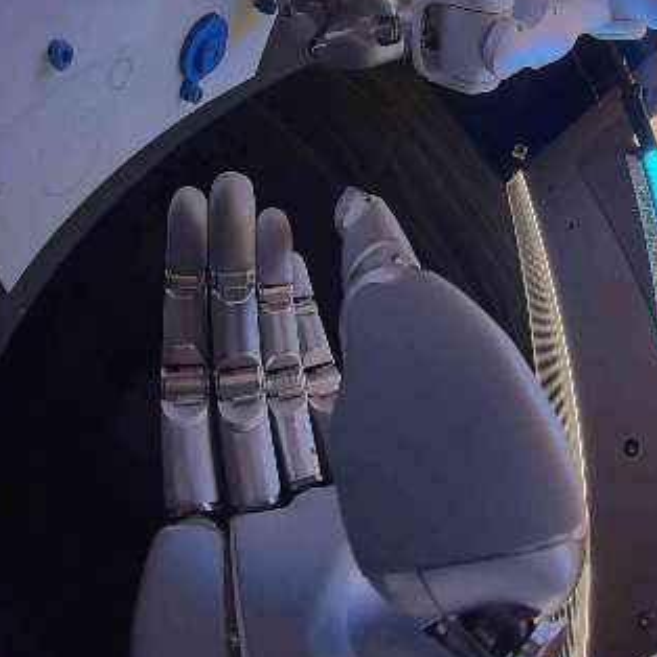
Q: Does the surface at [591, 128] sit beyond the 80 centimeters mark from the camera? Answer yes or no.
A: yes
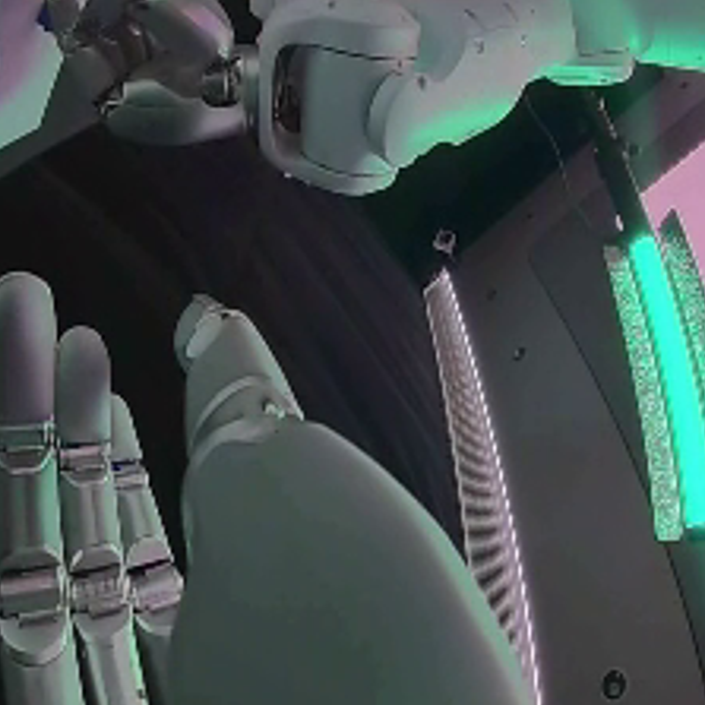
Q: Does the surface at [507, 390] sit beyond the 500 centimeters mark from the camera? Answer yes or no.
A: no
